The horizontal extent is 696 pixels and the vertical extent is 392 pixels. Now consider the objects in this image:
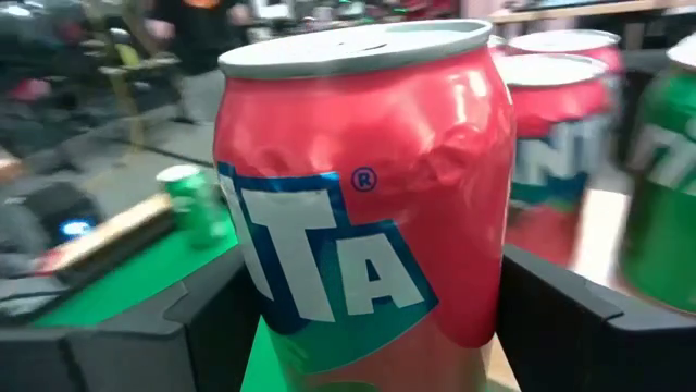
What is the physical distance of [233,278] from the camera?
0.077 metres

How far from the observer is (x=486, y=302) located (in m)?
0.080

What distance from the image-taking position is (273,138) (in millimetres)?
57

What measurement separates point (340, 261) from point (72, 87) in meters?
4.355

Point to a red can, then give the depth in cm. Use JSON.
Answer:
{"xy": [364, 207], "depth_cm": 5.9}

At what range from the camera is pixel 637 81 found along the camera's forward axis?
1752mm

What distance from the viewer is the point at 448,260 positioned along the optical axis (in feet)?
0.220

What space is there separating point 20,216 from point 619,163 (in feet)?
9.754

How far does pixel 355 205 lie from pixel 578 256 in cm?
22.4

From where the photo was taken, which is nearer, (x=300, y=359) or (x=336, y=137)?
(x=336, y=137)

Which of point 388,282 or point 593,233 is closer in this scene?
point 388,282

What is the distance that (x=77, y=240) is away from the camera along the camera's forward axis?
0.617 m

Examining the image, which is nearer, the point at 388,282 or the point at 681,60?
the point at 388,282

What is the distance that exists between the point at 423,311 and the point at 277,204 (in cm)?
3.6

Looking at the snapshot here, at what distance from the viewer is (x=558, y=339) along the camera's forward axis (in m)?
0.072

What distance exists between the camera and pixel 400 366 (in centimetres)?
7.6

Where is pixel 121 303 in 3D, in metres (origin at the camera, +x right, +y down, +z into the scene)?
(-0.312, 0.155, 0.487)

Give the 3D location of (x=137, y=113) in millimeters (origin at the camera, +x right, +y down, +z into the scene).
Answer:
(-2262, -850, 3814)
